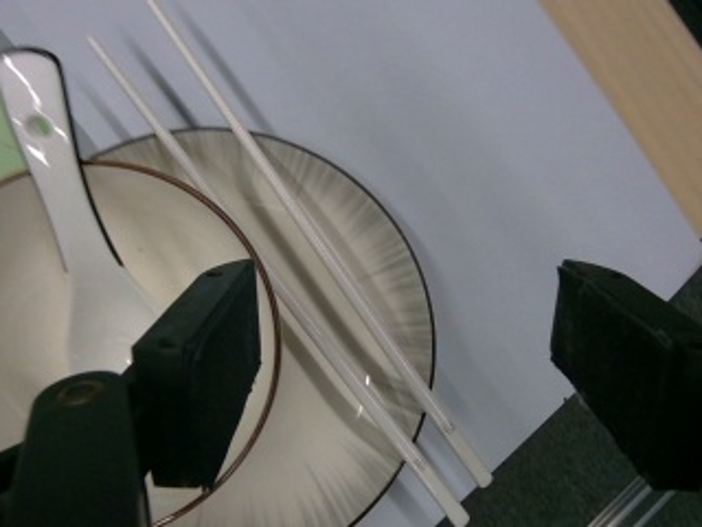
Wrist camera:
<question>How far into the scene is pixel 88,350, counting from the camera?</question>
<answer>7.1 in or so.</answer>
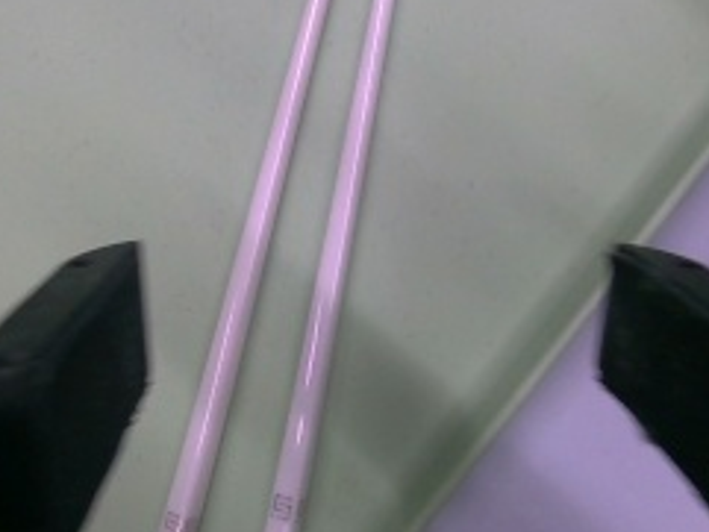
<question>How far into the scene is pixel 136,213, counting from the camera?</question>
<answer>6.0 in or so.</answer>
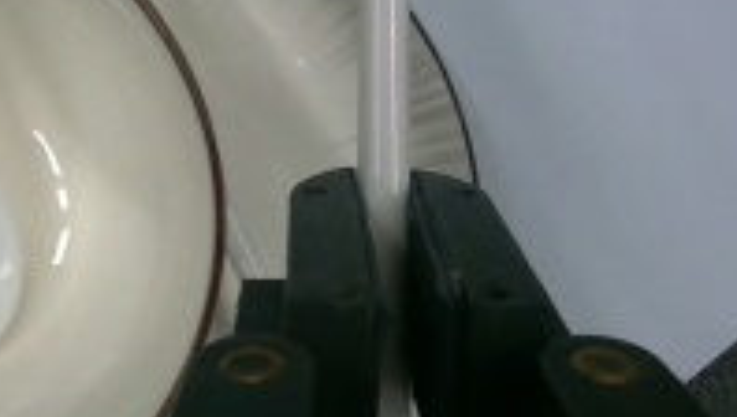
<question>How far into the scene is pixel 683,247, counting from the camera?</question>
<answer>9.4 in or so.</answer>
